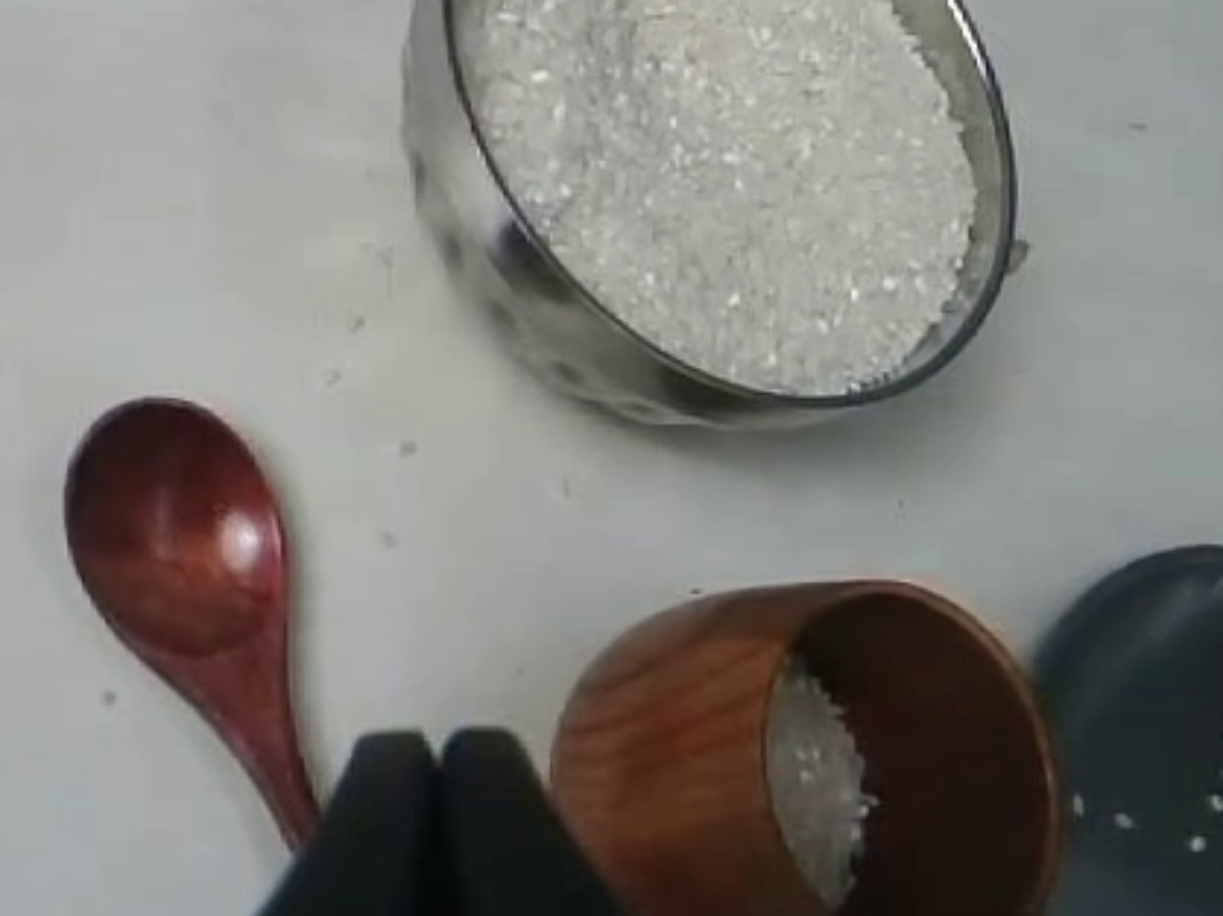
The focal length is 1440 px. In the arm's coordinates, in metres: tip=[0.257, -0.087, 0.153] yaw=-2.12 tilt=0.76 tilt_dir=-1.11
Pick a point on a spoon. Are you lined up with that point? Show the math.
Spoon: pixel (188, 572)
Spot straight below the gripper: (23, 847)
Offset right in the image ≈ 0.026 m
Offset up in the image ≈ 0.050 m
Image right, in the arm's axes = (cos(yaw), sin(yaw)) = (cos(-2.12), sin(-2.12)) = (-0.522, -0.853)
Image up, in the arm's axes = (-sin(yaw), cos(yaw)) = (0.853, -0.522)
Move = offset right × image right + offset up × image up = 0.026 × (-0.522, -0.853) + 0.050 × (0.853, -0.522) = (0.029, -0.048) m
New position = tip + move = (0.257, -0.087) + (0.029, -0.048) = (0.286, -0.135) m
Length of the move = √(0.029² + (-0.048)²) = 0.056 m
Lined up (within 0.02 m)? 0.056 ≥ 0.02, so no
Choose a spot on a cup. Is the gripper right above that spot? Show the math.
Cup: pixel (823, 782)
Spot straight below the gripper: (23, 847)
Offset right in the image ≈ 0.154 m
Offset up in the image ≈ 0.012 m
Image right, in the arm's axes = (cos(yaw), sin(yaw)) = (cos(-2.12), sin(-2.12)) = (-0.522, -0.853)
Image up, in the arm's axes = (-sin(yaw), cos(yaw)) = (0.853, -0.522)
Move = offset right × image right + offset up × image up = 0.154 × (-0.522, -0.853) + 0.012 × (0.853, -0.522) = (-0.070, -0.138) m
New position = tip + move = (0.257, -0.087) + (-0.070, -0.138) = (0.187, -0.225) m
Length of the move = √((-0.070)² + (-0.138)²) = 0.155 m
Lined up (within 0.02 m)? 0.155 ≥ 0.02, so no
